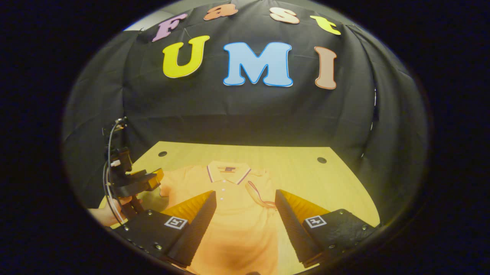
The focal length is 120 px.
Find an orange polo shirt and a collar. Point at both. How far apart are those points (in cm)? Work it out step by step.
Orange polo shirt: pixel (230, 180), depth ≈ 41.2 cm
Collar: pixel (242, 169), depth ≈ 46.4 cm
Difference in the image plane ≈ 5.2 cm
Depth difference = 46.4 - 41.2 = 5.2 cm
Straight-line distance = √(difference in the image plane² + depth difference²) = √(5.2² + 5.2²) = 7.4 cm
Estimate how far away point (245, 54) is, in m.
0.465
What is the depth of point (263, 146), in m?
0.653
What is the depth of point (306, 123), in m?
0.608
